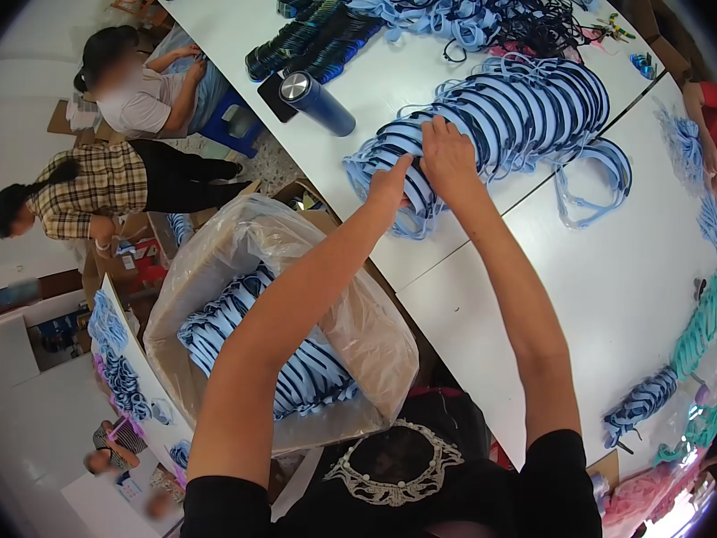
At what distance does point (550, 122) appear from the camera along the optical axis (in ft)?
1.185

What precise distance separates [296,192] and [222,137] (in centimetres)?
117.1

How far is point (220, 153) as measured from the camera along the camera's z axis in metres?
1.616

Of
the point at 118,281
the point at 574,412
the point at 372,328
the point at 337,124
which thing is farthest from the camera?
the point at 118,281

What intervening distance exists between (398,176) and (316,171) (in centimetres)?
29.5

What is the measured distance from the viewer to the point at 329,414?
0.507 m

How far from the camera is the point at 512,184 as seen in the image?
1.647 ft

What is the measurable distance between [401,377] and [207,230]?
391mm

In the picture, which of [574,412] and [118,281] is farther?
[118,281]

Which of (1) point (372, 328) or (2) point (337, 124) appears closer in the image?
(1) point (372, 328)

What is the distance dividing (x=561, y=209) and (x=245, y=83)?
89.4 cm

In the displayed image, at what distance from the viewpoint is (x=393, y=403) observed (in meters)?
0.368

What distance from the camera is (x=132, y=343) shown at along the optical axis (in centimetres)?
109.2

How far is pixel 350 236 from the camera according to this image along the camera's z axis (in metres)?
0.331

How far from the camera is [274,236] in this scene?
1.142 ft

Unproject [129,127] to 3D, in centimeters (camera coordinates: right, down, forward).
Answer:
(-90.3, -56.8, 70.1)

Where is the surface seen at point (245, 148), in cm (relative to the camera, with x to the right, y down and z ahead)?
(-72.2, -77.7, 155.0)

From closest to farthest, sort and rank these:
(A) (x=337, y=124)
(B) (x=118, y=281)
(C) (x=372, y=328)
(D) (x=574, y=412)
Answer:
1. (D) (x=574, y=412)
2. (C) (x=372, y=328)
3. (A) (x=337, y=124)
4. (B) (x=118, y=281)

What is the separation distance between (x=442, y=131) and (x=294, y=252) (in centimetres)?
28.1

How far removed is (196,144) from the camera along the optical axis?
66.71 inches

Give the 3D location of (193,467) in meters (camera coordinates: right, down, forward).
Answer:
(-0.139, 0.168, 0.156)

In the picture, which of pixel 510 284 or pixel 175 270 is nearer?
pixel 510 284

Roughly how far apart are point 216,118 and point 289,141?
0.913m
